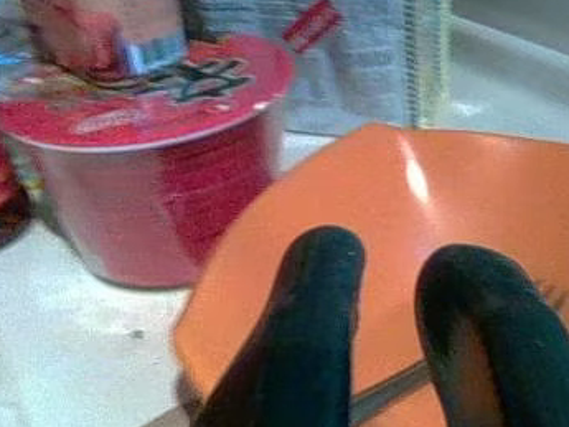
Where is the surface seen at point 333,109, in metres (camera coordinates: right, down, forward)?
(0.029, -0.062, 0.396)

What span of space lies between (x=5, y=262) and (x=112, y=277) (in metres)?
0.069

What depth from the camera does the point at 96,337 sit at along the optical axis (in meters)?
0.291

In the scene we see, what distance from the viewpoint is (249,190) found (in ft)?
0.944

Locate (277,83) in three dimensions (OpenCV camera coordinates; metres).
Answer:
(-0.003, -0.056, 0.289)

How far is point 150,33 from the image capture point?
0.293 meters

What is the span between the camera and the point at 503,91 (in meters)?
0.433

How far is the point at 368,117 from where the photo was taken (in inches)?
15.42

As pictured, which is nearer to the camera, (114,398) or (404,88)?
(114,398)

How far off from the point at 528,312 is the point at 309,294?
26mm

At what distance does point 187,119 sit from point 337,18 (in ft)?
0.419

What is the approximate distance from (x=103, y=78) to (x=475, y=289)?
247 millimetres

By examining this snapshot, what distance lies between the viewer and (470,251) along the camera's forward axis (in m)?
0.095

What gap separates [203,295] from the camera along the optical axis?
0.221 metres

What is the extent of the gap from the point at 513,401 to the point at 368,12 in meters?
0.309

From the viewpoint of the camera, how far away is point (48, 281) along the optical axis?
32.7 cm

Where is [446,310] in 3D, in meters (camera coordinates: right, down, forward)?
(0.022, 0.013, 0.090)

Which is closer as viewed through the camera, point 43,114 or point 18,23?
point 43,114

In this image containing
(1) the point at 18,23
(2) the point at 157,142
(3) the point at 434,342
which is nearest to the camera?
(3) the point at 434,342

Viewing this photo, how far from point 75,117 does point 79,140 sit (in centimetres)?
2.0

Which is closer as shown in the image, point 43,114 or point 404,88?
point 43,114

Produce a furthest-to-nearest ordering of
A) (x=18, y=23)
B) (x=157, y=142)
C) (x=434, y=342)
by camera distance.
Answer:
(x=18, y=23)
(x=157, y=142)
(x=434, y=342)

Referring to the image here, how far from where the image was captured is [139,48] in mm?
292
